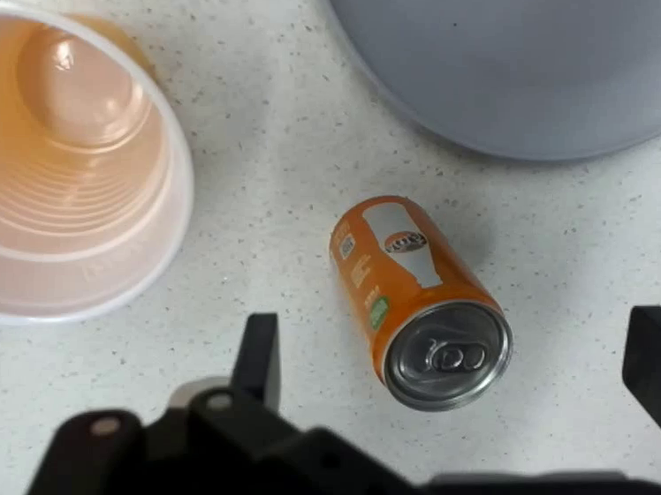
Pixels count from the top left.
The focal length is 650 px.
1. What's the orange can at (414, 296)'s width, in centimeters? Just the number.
5.0
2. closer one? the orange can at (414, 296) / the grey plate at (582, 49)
orange can
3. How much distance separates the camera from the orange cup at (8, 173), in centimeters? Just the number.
24.1
